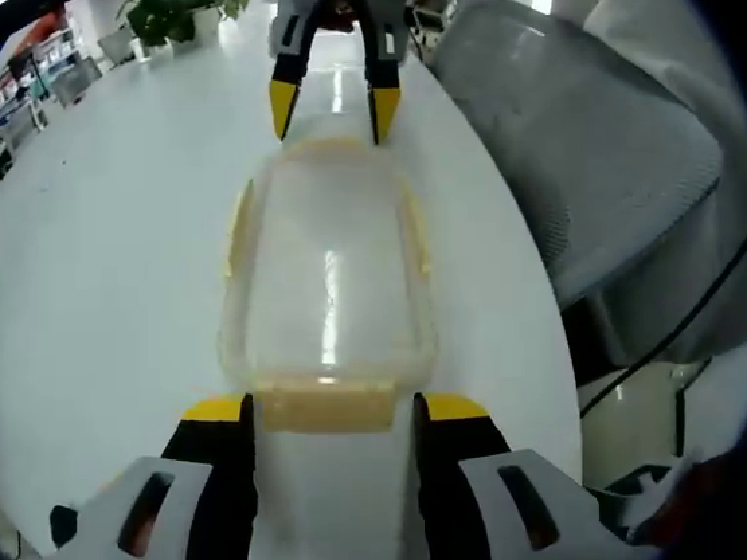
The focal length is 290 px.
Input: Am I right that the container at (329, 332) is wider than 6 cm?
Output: Yes
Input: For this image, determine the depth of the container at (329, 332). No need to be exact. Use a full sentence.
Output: Looking through the camera, the container at (329, 332) is about 14 cm away.
